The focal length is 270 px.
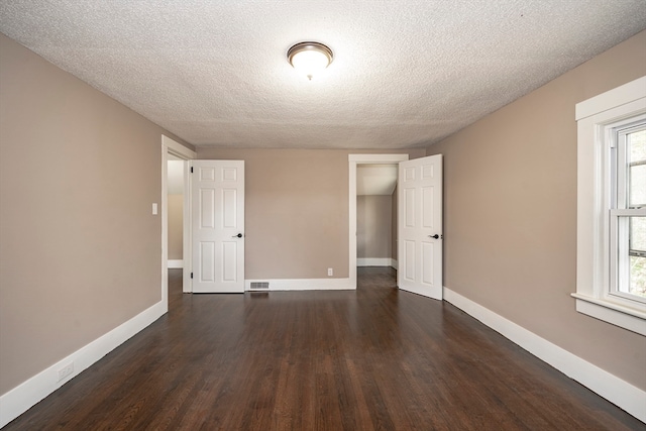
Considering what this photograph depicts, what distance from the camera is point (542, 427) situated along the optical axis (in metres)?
1.56

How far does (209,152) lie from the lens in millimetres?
4336

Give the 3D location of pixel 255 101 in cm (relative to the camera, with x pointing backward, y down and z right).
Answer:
(-259, -108, -64)

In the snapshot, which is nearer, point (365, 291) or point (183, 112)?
point (183, 112)

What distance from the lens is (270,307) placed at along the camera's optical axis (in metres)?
3.57

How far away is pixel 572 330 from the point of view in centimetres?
204

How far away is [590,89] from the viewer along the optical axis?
1.91 metres

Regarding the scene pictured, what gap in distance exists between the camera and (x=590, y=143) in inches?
74.7

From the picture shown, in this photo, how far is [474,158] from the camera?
3.25 metres

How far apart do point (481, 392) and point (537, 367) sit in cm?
67

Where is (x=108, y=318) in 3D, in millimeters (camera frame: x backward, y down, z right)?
(-2438, 920, -1917)

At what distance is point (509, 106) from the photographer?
8.75ft

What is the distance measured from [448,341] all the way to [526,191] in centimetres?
157

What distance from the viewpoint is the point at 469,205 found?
3.37m

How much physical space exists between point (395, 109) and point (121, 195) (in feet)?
9.28

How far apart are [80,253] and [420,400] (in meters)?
2.73

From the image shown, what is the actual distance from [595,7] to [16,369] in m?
3.87

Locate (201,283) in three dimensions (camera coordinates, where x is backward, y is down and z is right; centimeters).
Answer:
(-416, 103, -186)

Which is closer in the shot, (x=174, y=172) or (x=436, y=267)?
(x=436, y=267)

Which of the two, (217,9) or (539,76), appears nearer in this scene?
(217,9)

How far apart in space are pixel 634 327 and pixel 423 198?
2.62m

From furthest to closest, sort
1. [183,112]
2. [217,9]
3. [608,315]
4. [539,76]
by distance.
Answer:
[183,112] > [539,76] > [608,315] > [217,9]

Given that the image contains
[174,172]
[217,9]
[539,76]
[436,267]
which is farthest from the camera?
[174,172]
